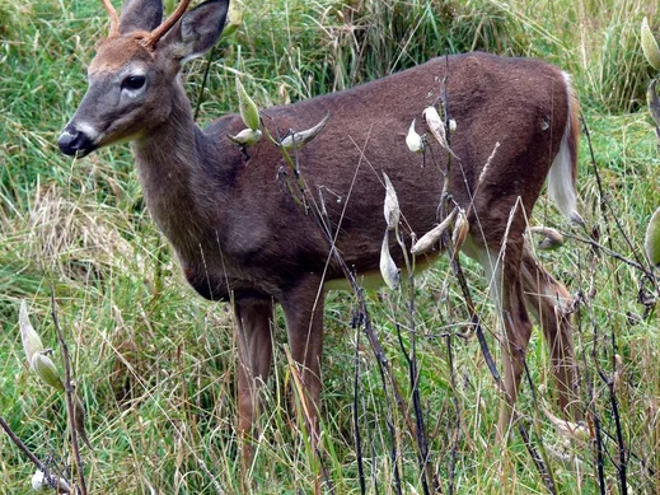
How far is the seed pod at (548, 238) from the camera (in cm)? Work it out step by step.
Endpoints: (530, 228), (563, 243)
Actual size ≈ 8.5 cm
Apparent size = sqrt((563 - 530)^2 + (243 - 228)^2) = 36 px
Focal length ≈ 2770 px
Depth = focal length * actual size / apparent size = 2770 * 8.5 / 36 = 654.0 cm
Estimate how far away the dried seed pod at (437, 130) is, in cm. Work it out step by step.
Endpoints: (424, 108), (448, 149)
Actual size ≈ 8.9 cm
Apparent size = sqrt((448 - 424)^2 + (149 - 108)^2) = 48 px
Depth = focal length * actual size / apparent size = 2770 * 8.9 / 48 = 513.6 cm
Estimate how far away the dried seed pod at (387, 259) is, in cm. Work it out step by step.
Endpoints: (383, 236), (397, 287)
Actual size ≈ 9.8 cm
Apparent size = sqrt((397 - 383)^2 + (287 - 236)^2) = 53 px
Depth = focal length * actual size / apparent size = 2770 * 9.8 / 53 = 512.2 cm
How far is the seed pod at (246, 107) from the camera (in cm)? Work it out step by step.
Endpoints: (239, 77), (250, 129)
Actual size ≈ 11.1 cm
Apparent size = sqrt((250 - 239)^2 + (129 - 77)^2) = 53 px
Depth = focal length * actual size / apparent size = 2770 * 11.1 / 53 = 580.1 cm
